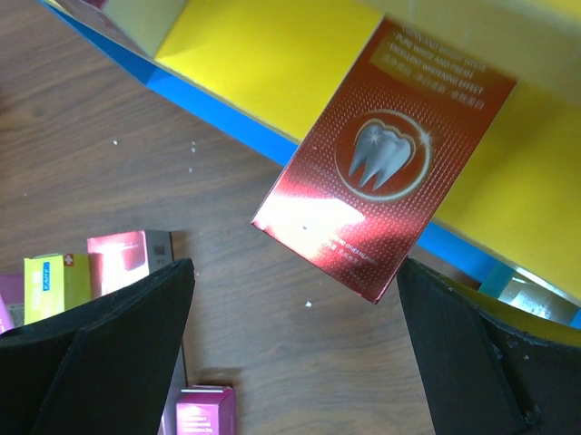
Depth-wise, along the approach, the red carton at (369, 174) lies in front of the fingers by 0.7 inches.
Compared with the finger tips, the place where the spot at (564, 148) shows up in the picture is higher.
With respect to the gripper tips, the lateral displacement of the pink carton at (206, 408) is 2.8 inches to the left.
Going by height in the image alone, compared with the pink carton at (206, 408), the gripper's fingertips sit higher.
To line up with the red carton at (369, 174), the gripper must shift right.
